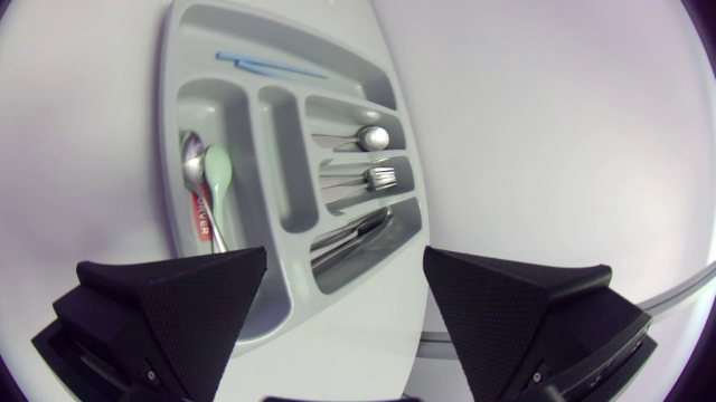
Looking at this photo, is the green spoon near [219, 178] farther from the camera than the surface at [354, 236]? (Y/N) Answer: N
